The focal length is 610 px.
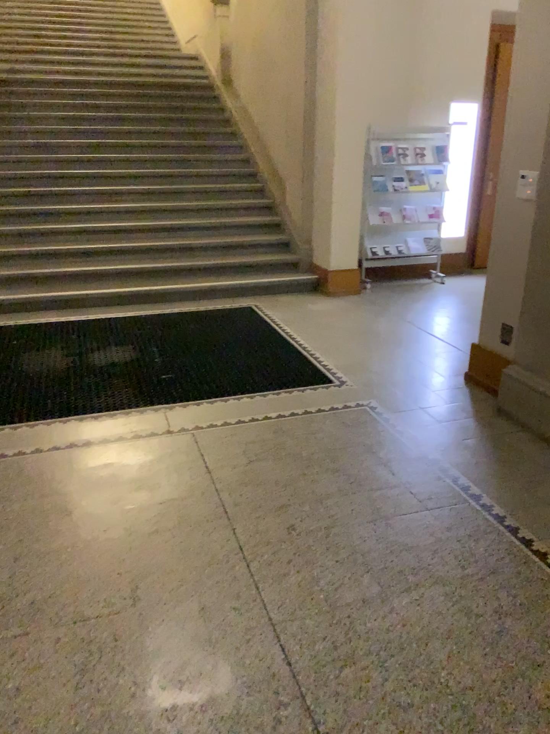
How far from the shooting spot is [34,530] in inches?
93.6

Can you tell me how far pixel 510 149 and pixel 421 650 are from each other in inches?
103

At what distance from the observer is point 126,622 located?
192 centimetres

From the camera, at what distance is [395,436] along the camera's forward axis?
3131mm

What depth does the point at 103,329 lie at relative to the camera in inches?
191

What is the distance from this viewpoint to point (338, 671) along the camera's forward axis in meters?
1.74

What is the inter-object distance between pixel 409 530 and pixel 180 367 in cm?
214

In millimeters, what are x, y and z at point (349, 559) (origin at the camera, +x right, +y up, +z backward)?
(277, -731, -2213)

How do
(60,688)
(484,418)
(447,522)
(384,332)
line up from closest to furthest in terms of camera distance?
1. (60,688)
2. (447,522)
3. (484,418)
4. (384,332)

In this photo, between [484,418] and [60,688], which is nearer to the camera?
[60,688]

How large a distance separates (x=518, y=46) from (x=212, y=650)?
10.5 feet

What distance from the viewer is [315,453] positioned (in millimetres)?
2959

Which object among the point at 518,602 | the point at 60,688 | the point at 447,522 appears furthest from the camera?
the point at 447,522

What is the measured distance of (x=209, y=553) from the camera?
7.37 feet

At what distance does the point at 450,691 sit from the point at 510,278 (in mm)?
2313

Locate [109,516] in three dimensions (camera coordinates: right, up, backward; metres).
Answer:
(-0.67, -0.64, -2.46)

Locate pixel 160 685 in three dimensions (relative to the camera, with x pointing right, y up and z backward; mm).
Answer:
(-318, -915, -1700)

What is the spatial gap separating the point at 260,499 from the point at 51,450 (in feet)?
3.73

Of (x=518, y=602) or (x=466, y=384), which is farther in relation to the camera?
(x=466, y=384)

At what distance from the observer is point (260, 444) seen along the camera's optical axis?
120 inches

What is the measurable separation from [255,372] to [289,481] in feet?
4.46

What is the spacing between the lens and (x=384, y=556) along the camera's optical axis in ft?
7.31

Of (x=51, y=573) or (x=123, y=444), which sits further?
(x=123, y=444)
